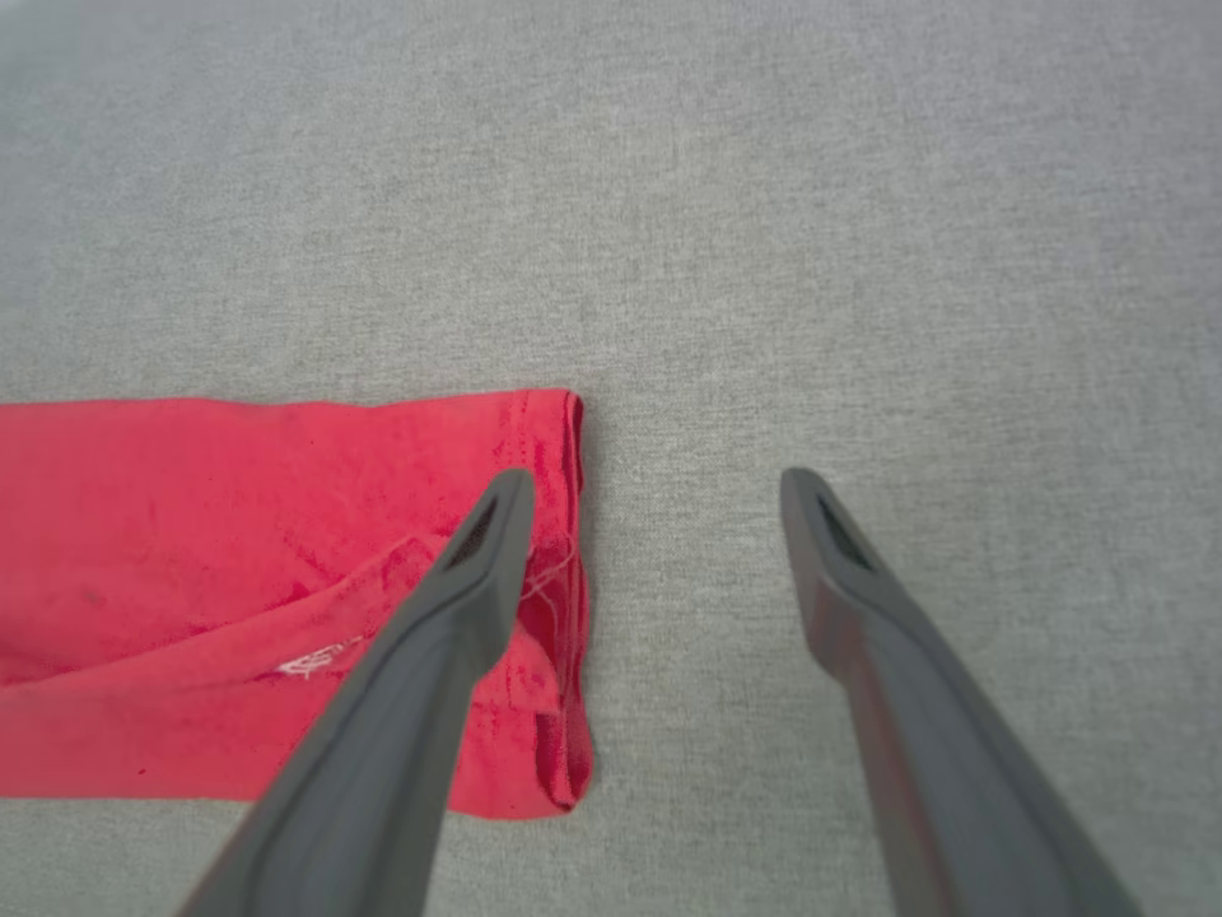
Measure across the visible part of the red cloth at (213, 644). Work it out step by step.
Real span ≈ 12.5 cm
Opposite edges: (213, 401), (213, 796)
Span in the image = 796 - 401 = 395 px
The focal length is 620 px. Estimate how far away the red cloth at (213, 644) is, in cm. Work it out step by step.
Distance = focal length * real span / span in the image = 620 * 12.5 / 395 = 19.6 cm
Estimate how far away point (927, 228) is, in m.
0.19
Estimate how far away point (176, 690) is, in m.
0.18
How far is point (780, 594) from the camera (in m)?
0.17
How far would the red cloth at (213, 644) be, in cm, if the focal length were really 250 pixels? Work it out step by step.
Distance = focal length * real span / span in the image = 250 * 12.5 / 395 = 7.9 cm
